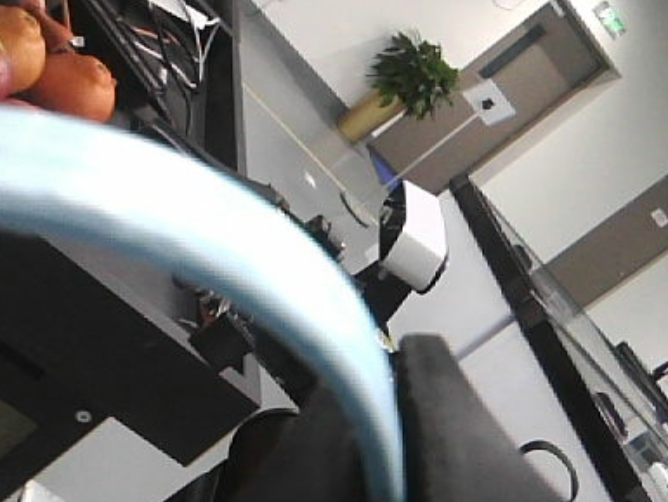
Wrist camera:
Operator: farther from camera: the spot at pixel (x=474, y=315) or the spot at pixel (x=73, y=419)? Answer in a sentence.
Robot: The spot at pixel (x=474, y=315) is more distant.
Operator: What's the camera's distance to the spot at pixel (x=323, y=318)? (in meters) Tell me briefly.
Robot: Roughly 0.085 m.
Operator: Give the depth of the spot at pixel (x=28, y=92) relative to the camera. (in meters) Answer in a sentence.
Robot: It's 0.982 m away.
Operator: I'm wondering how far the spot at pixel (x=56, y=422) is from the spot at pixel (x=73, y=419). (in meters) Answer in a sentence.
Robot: The distance is about 0.017 m.
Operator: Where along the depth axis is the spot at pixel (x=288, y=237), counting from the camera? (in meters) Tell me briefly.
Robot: Roughly 0.089 m.
